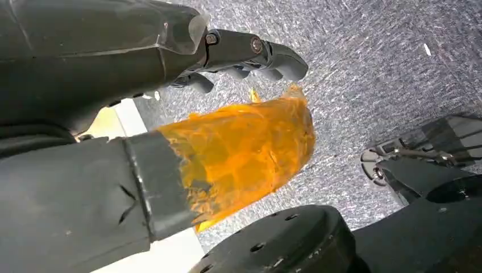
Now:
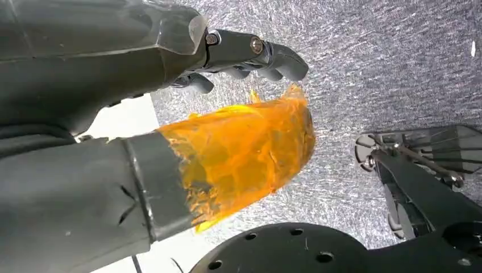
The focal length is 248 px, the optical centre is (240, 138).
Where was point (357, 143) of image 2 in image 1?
[362, 160]
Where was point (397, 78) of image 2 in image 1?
[375, 91]
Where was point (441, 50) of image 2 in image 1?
[402, 58]
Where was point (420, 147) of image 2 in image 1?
[421, 146]
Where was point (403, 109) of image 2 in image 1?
[392, 117]
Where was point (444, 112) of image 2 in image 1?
[429, 109]
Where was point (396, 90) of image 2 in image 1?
[379, 102]
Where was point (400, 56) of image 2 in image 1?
[370, 73]
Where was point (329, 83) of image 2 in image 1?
[319, 113]
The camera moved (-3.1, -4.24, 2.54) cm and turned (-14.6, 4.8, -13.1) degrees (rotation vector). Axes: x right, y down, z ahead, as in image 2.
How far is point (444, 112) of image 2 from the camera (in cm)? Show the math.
In image 1: (429, 109)
Lens distortion: small
Corrected for the turn = (429, 109) rotated by (14.6, -4.8, 13.1) degrees = (413, 88)
Parallax in x = 413 - 444 = -31 px
Pixels from centre = 413 - 240 = 173 px
Depth = (focal length * move right - pixels from centre * move ahead) / parallax = (248 * (-3.1) - 173 * 2.54) / (-31) = (-768.8 - 439.42) / (-31) = -1208.22 / (-31) = 39.0 cm
